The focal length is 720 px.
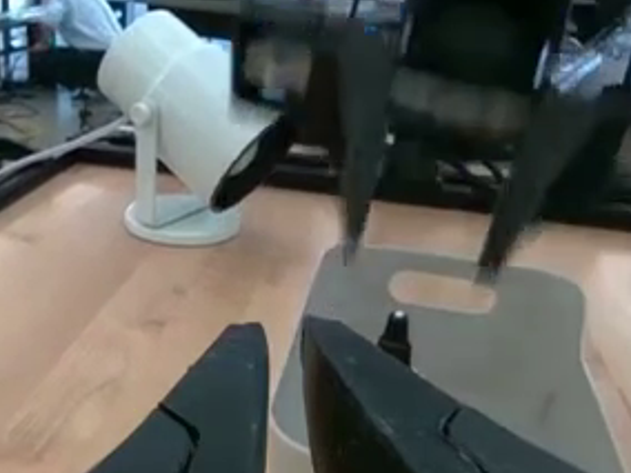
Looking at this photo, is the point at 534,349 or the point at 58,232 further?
the point at 58,232

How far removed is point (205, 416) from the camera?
72 millimetres

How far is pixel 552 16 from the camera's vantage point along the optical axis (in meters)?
0.266

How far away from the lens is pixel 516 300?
1.391 feet

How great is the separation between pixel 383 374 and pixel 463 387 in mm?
369

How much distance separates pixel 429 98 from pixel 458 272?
0.548 feet

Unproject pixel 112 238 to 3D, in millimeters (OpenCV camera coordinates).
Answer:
(-173, 2, 592)

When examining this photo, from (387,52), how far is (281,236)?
0.377 meters

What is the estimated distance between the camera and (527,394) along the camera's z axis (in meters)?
0.431

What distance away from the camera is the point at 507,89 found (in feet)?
0.914

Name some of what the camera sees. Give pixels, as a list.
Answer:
- bottle (394, 338)

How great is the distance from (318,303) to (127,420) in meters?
0.120

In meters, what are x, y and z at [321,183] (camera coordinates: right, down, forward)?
(0.003, -0.056, 0.763)

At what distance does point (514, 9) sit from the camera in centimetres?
26.9

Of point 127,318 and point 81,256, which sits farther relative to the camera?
point 81,256

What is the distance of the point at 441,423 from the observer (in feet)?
0.242

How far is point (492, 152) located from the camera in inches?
11.52

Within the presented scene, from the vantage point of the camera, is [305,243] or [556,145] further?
[305,243]
